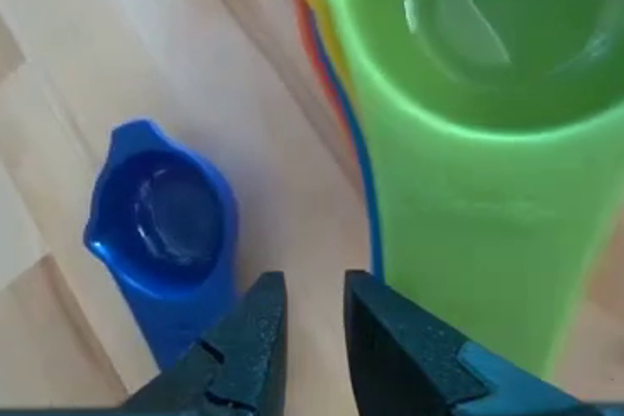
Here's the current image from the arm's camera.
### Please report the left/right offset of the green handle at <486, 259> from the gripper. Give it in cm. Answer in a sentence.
The left/right displacement of the green handle at <486, 259> relative to the tool tip is 3.2 centimeters right.

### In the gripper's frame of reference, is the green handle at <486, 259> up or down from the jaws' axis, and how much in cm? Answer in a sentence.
In the tool frame, the up-or-down offset from the tool line to the green handle at <486, 259> is 0.7 centimeters up.

